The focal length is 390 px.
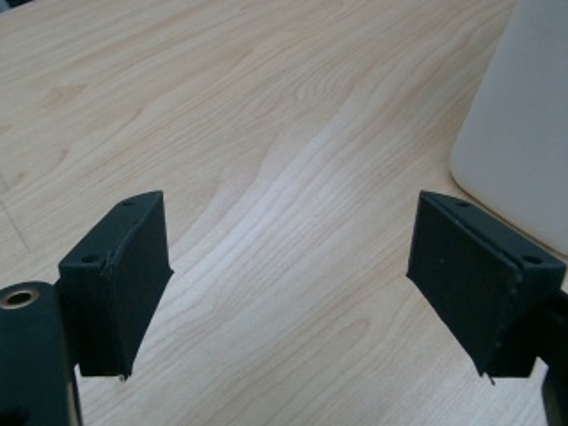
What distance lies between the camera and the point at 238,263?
21.8cm

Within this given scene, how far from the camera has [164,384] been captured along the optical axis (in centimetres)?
18.0

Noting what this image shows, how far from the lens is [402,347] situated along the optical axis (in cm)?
19.4

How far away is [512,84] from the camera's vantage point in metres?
0.19

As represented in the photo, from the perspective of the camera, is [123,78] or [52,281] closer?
[52,281]

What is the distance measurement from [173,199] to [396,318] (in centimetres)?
15.0

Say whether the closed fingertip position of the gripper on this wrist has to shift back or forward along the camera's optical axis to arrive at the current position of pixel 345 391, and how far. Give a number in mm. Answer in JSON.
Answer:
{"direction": "forward", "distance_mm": 69}

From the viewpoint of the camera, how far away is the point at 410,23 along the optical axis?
1.190ft

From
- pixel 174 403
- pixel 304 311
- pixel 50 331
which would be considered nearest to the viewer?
pixel 50 331

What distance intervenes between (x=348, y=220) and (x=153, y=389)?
0.14m

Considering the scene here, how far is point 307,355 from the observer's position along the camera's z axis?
0.623 ft

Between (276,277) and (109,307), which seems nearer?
(109,307)

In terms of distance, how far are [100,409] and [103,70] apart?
0.27 metres

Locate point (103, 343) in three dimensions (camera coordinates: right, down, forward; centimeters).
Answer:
(-3.5, 2.5, 7.2)

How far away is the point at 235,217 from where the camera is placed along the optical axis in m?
0.24

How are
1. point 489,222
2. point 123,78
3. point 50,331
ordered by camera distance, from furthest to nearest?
point 123,78, point 489,222, point 50,331

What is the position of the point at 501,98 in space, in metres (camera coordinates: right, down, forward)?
(0.107, -0.057, 0.197)

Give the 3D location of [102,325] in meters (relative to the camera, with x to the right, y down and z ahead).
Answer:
(-0.035, 0.022, 0.071)

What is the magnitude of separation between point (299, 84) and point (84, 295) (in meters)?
0.27

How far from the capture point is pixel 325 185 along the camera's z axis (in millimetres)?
251

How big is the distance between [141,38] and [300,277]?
0.929 ft

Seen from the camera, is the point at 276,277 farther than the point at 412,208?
No

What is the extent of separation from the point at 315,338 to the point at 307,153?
12.7cm

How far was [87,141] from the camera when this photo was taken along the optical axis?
0.27 meters

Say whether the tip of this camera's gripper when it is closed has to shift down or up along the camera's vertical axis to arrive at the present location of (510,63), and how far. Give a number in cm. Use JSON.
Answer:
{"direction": "up", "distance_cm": 7.6}

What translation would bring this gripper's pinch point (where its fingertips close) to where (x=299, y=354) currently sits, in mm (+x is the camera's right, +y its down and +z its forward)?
(4, 63, 78)

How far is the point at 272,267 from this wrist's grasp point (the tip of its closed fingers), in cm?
10.7
